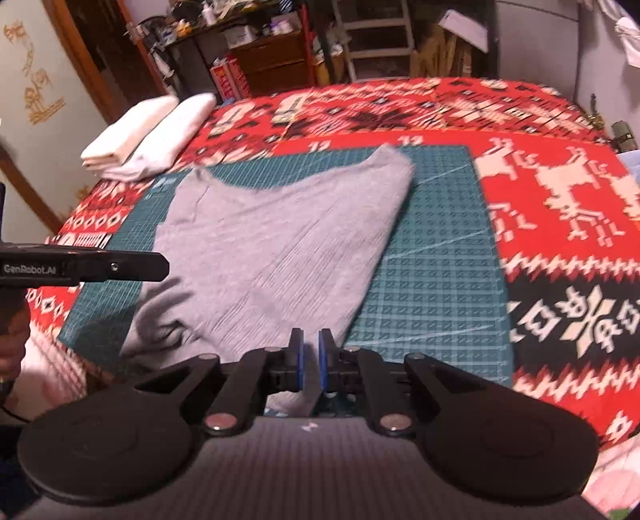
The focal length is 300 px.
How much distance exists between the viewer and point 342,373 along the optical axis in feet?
0.288

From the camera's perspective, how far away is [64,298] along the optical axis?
31.0 centimetres

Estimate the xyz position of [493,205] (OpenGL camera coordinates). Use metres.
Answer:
(0.163, 0.051, -0.223)

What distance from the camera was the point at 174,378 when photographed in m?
0.074

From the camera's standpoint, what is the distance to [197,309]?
0.680 feet

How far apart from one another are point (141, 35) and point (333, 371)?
238.7 centimetres

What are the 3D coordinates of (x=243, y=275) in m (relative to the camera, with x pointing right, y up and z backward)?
(-0.050, -0.009, -0.220)

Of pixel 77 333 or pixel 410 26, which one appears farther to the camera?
pixel 410 26

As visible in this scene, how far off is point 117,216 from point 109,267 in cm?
30.9

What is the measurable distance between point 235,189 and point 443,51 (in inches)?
63.12

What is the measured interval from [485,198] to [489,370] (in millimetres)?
157

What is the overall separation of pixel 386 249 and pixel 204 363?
0.174 meters

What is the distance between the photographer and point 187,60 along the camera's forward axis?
196.4cm

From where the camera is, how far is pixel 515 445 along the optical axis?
3.8 centimetres

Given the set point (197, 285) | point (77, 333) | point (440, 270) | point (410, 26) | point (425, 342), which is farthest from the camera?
point (410, 26)

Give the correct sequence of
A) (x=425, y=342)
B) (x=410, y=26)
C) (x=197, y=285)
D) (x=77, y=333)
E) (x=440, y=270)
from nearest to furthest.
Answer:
(x=425, y=342)
(x=440, y=270)
(x=197, y=285)
(x=77, y=333)
(x=410, y=26)

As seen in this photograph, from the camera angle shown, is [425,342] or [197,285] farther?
[197,285]

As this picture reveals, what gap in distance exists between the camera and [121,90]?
7.026ft

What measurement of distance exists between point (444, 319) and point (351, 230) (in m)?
0.092

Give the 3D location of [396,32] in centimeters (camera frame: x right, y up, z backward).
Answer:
(54.0, 144.4, -138.6)

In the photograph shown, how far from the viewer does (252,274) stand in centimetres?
21.7

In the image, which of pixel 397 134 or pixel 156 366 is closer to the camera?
pixel 156 366

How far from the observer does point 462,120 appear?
0.322m
